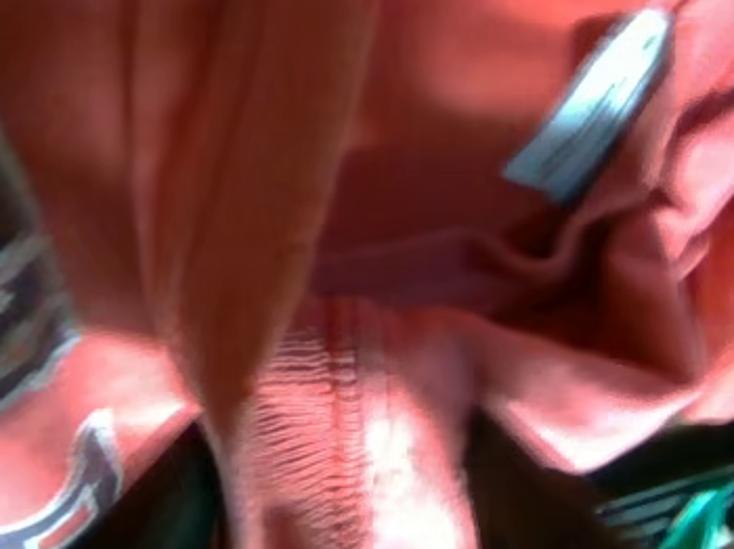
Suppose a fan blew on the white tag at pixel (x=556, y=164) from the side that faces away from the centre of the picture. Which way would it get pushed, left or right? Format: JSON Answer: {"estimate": "left"}
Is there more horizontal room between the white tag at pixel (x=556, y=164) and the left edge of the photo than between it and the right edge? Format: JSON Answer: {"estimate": "yes"}
